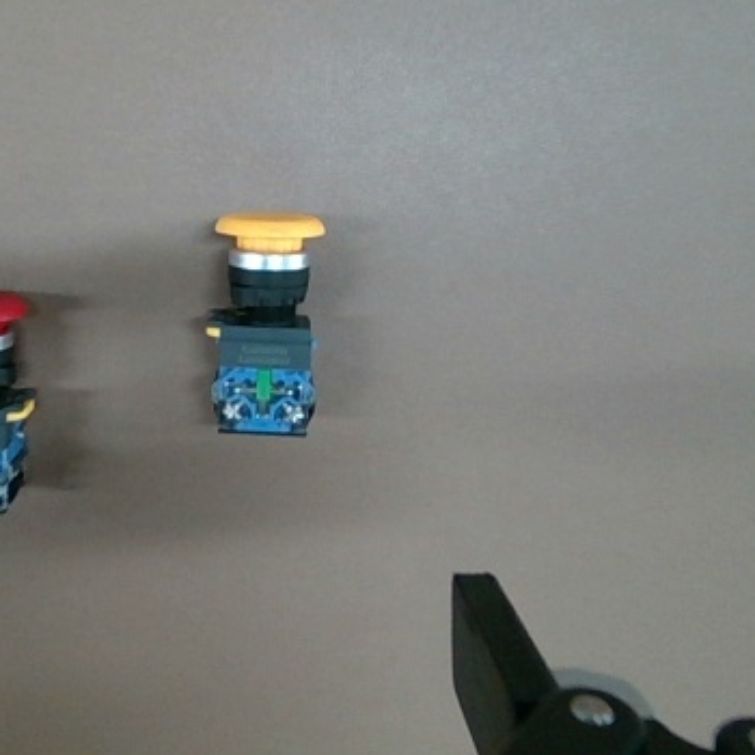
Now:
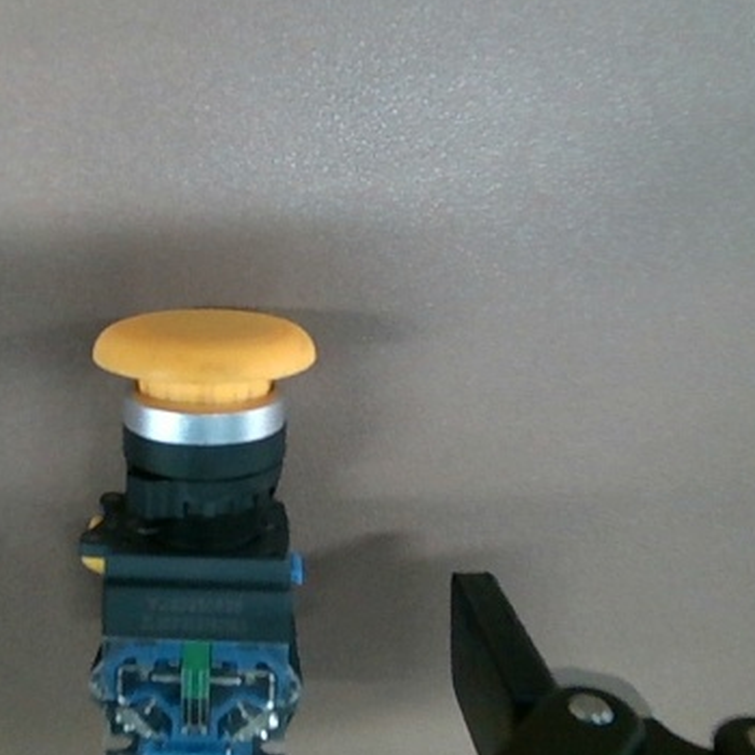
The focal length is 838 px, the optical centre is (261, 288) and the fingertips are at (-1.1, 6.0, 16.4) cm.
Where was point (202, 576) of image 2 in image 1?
[268, 337]
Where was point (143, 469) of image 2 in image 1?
[239, 283]
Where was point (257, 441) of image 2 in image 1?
[296, 270]
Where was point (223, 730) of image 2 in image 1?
[277, 417]
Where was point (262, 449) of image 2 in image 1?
[298, 275]
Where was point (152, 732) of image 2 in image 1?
[241, 417]
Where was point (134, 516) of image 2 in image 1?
[235, 305]
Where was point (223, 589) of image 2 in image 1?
[278, 344]
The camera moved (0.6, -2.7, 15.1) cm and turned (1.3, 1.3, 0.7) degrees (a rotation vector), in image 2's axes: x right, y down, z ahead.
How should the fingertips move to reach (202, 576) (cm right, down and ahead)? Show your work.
In image 1: (268, 337)
Lens distortion: small
With the camera's turn undone = (268, 337) rotated by (-1.3, -1.3, -0.7) degrees = (250, 356)
Shift in y = 356 - 576 = -220 px
Pixels from centre = 356 - 288 = 68 px
Depth = (focal length * move down - pixels from centre * move ahead) / shift = (838 * (-2.7) - 68 * 15.1) / (-220) = (-2262.6 - 1026.8) / (-220) = -3289.4 / (-220) = 15.0 cm
Right of the camera = (x - centre x) * depth / focal length = (202 - 261) * 15.0 / 838 = -1.1 cm
Down from the camera = (y - centre y) * depth / focal length = (576 - 288) * 15.0 / 838 = 5.2 cm
Offset = (right, down, depth) - fingertips = (-1.1, 5.2, 15.0) - (-1.1, 6.0, 16.4) = (0.0, -0.8, -1.4) cm
Between the fingers? yes
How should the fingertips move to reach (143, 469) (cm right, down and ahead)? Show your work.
In image 1: (239, 283)
Lens distortion: small
With the camera's turn undone = (239, 283) rotated by (-1.3, -1.3, -0.7) degrees = (220, 302)
Shift in y = 302 - 469 = -167 px
Pixels from centre = 302 - 288 = 14 px
Depth = (focal length * move down - pixels from centre * move ahead) / shift = (838 * (-2.7) - 14 * 15.1) / (-167) = (-2262.6 - 211.4) / (-167) = -2474 / (-167) = 14.8 cm
Right of the camera = (x - centre x) * depth / focal length = (143 - 261) * 14.8 / 838 = -2.1 cm
Down from the camera = (y - centre y) * depth / focal length = (469 - 288) * 14.8 / 838 = 3.2 cm
Offset = (right, down, depth) - fingertips = (-2.1, 3.2, 14.8) - (-1.1, 6.0, 16.4) = (-1.0, -2.8, -1.6) cm
Between the fingers? no
